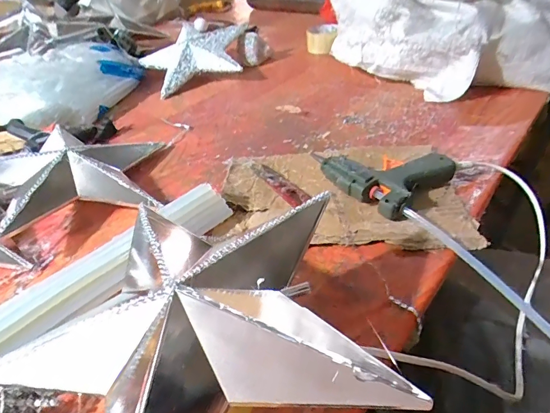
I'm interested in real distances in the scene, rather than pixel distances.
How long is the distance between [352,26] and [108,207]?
1.661 ft

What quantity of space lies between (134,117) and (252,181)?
339mm

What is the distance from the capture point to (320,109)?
616mm

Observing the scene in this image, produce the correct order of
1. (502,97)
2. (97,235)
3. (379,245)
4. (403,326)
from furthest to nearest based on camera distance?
(502,97) → (97,235) → (379,245) → (403,326)

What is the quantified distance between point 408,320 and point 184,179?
325 millimetres

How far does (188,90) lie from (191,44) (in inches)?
3.71

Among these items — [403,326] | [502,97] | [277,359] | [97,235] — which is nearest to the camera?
[277,359]

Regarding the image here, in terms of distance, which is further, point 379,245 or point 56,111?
point 56,111

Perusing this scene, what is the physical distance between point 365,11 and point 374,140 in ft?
0.768

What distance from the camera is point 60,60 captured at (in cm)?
68.7

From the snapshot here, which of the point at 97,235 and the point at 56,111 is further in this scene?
the point at 56,111

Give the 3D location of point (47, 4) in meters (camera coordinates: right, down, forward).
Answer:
(-0.480, -0.427, 0.802)

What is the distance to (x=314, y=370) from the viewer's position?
188 mm

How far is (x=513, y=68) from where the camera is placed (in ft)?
1.972

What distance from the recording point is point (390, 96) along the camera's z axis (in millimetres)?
621

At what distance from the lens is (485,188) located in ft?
1.396

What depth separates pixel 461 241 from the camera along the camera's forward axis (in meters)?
0.355

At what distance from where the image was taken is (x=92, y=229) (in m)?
0.432

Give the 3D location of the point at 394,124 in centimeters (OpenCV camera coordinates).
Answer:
(17.6, -12.0, 55.5)

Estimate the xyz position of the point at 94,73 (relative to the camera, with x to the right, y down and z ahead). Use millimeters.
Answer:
(-329, -241, 689)

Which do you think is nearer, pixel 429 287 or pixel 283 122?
pixel 429 287

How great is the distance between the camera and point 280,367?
19.1 cm

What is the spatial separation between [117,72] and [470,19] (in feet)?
2.062
